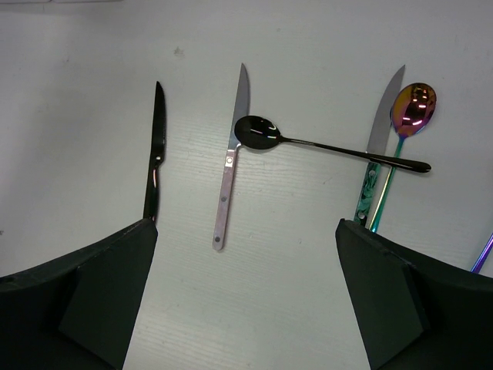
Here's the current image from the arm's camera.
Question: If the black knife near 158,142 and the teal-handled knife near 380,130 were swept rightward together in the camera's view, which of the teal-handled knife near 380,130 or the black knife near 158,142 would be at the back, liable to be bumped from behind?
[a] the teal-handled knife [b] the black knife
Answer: [b] the black knife

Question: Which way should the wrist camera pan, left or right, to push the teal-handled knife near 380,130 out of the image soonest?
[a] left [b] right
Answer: [a] left

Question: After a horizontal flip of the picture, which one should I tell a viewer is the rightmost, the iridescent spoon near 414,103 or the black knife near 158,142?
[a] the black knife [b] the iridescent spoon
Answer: [a] the black knife

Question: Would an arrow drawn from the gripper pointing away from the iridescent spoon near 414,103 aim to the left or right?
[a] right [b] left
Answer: [b] left

